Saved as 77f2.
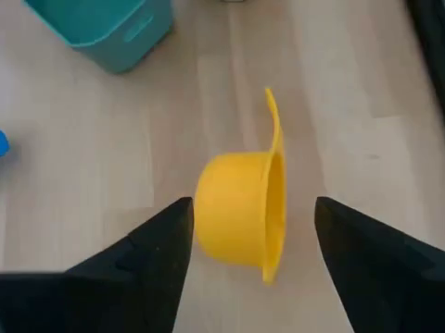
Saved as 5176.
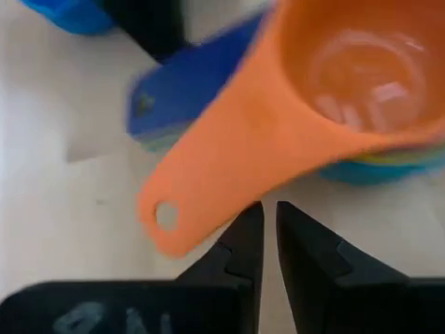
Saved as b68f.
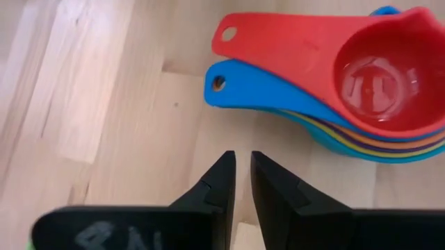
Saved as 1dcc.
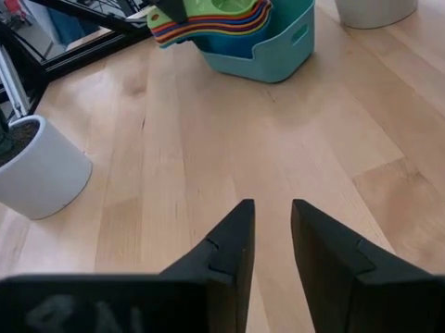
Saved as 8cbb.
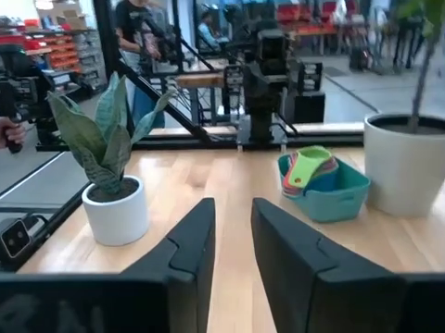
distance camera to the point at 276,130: 32 inches
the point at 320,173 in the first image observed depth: 9 inches
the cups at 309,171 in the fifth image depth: 19 inches
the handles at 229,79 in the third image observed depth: 5 inches
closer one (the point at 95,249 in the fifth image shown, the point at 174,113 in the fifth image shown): The point at 95,249 in the fifth image shown
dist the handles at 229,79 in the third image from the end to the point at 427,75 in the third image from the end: 4 inches
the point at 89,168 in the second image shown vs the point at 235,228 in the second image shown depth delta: 4 inches
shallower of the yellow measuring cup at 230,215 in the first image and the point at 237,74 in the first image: The yellow measuring cup at 230,215 in the first image
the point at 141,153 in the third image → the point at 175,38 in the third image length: 4 inches
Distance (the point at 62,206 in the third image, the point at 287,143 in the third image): 8 inches
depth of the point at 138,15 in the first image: 9 inches
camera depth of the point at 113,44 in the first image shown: 9 inches
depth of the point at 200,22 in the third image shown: 8 inches
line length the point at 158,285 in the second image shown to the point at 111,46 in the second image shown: 8 inches
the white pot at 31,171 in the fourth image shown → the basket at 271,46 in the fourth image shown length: 11 inches
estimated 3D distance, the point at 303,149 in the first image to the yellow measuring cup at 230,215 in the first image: 4 inches
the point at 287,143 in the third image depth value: 7 inches
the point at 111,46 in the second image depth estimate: 8 inches
